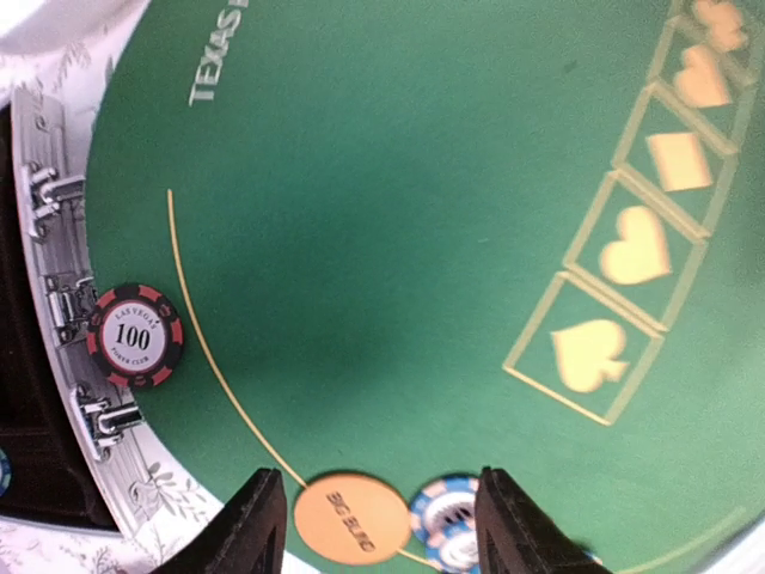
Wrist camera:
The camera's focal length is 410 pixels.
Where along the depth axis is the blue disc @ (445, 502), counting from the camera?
Approx. 14.6 centimetres.
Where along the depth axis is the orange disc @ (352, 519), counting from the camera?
Approx. 14.9 centimetres.
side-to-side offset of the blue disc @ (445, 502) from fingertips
Right: 2.6 centimetres.
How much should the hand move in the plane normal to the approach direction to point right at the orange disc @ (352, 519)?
Left: 1.2 centimetres and down: 6.6 centimetres.
